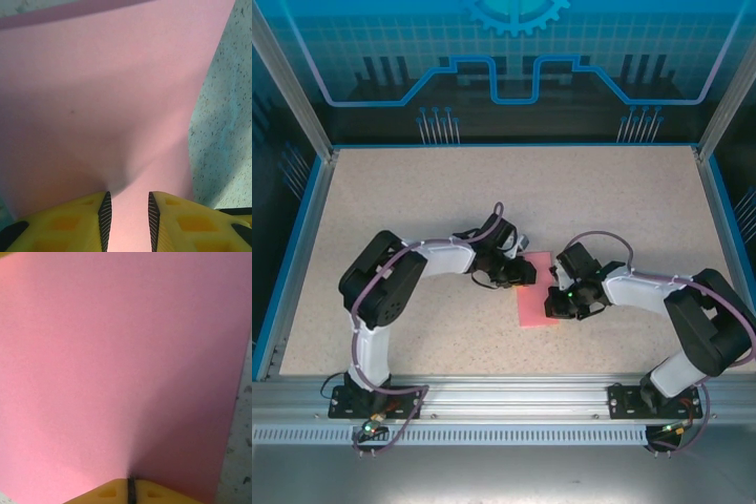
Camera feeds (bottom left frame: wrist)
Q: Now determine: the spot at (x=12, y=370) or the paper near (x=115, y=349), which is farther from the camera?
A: spot at (x=12, y=370)
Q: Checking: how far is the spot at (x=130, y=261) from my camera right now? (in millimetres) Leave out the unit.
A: 72
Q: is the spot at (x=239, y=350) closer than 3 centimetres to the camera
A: No.
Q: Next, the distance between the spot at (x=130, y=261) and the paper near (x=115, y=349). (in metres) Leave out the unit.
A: 0.024
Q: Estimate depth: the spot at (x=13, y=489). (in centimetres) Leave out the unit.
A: 12.9
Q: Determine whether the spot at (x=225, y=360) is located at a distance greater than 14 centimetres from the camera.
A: No.
